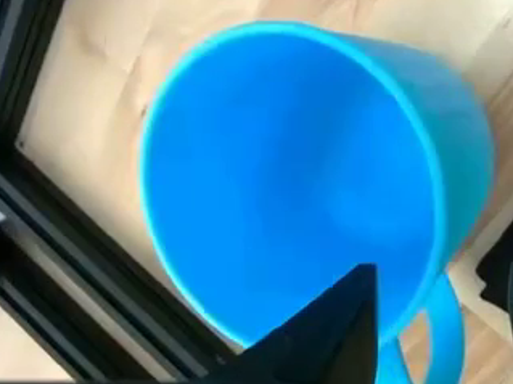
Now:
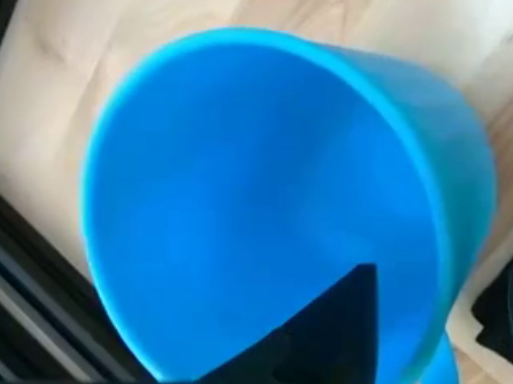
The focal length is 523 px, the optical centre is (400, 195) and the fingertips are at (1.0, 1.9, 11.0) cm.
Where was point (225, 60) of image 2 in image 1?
[255, 49]
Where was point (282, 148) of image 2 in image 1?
[304, 127]
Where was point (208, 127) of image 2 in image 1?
[241, 108]
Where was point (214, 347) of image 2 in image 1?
[260, 307]
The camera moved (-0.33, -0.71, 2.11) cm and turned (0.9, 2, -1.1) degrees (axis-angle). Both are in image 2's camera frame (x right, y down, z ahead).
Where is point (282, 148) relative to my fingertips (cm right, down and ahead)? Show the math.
Match in image 1: (304, 127)
Lens distortion: small
Without the rotation = (304, 127) rotated by (-0.9, -2, 1.1) degrees = (286, 133)
Parallax in y = 133 − 148 = -15 px
Pixels from centre = 133 − 195 = -62 px
Depth = (focal length × move down − pixels from centre × move ahead) ÷ parallax = (523 × (-0.71) − (-62) × 2.11) ÷ (-15) = (-371.33 − (-130.82)) ÷ (-15) = -240.51 ÷ (-15) = 16.0 cm
Right of the camera = (x − centre x) × depth ÷ focal length = (282 − 400) × 16.0 ÷ 523 = -3.6 cm
Down from the camera = (y − centre y) × depth ÷ focal length = (148 − 195) × 16.0 ÷ 523 = -1.4 cm
Offset = (right, down, depth) − fingertips = (-3.6, -1.4, 16.0) − (1.0, 1.9, 11.0) = (-4.6, -3.3, 5.0) cm
Between the fingers? no
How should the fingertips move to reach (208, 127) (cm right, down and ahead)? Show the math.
Match in image 1: (241, 108)
Lens distortion: small
Without the rotation = (241, 108) rotated by (-0.9, -2, 1.1) degrees = (223, 112)
Parallax in x = 223 − 208 = 15 px
Pixels from centre = 223 − 400 = -177 px
Depth = (focal length × move right − pixels from centre × move ahead) ÷ parallax = (523 × (-0.33) − (-177) × 2.11) ÷ 15 = (-172.59 − (-373.47)) ÷ 15 = 200.88 ÷ 15 = 13.4 cm
Right of the camera = (x − centre x) × depth ÷ focal length = (208 − 400) × 13.4 ÷ 523 = -4.9 cm
Down from the camera = (y − centre y) × depth ÷ focal length = (127 − 195) × 13.4 ÷ 523 = -1.7 cm
Offset = (right, down, depth) − fingertips = (-4.9, -1.7, 13.4) − (1.0, 1.9, 11.0) = (-5.9, -3.6, 2.4) cm
Between the fingers? no
